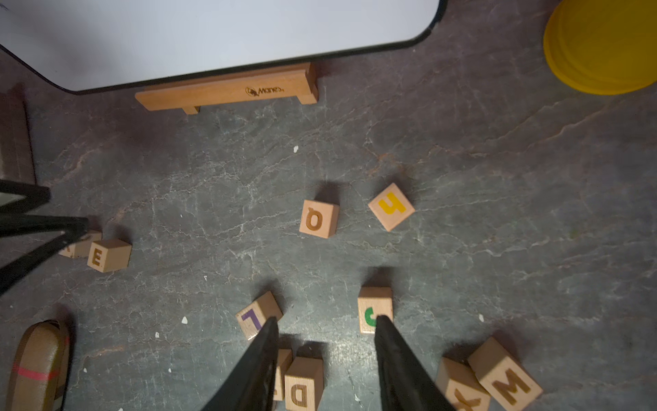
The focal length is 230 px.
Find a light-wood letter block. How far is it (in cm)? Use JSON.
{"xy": [503, 377], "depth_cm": 17.4}
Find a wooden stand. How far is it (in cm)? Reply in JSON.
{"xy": [288, 80], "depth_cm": 19.8}
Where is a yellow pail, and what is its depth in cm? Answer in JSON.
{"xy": [594, 27], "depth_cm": 15.6}
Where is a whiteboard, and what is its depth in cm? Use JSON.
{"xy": [90, 45], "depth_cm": 21.8}
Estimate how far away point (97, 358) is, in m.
0.323
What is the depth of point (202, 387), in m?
0.277
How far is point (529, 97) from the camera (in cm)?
20.1
